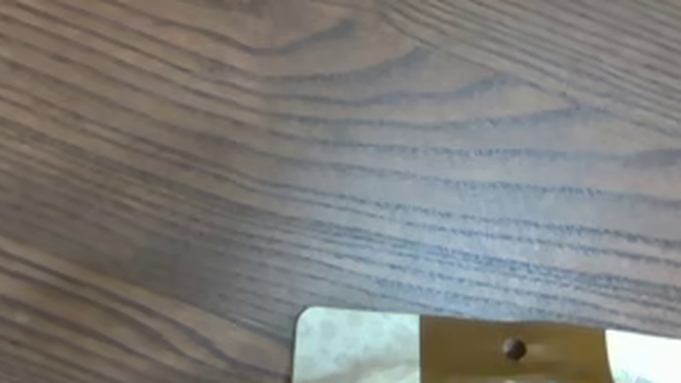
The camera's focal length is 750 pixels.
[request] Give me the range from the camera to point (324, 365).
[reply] Approximately 26.2 centimetres.
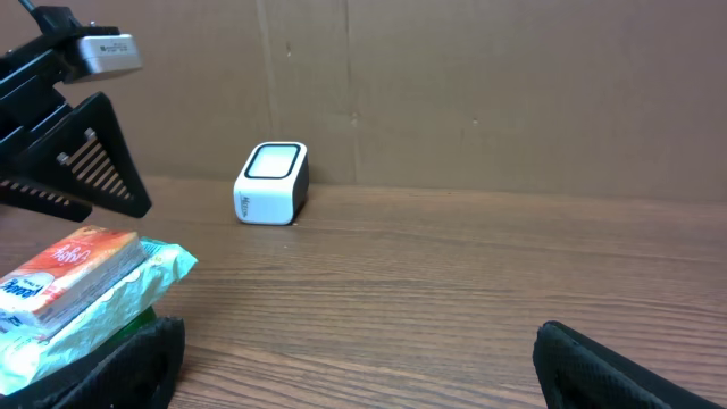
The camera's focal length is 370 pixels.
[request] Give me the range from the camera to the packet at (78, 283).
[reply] Approximately 22.0 centimetres.
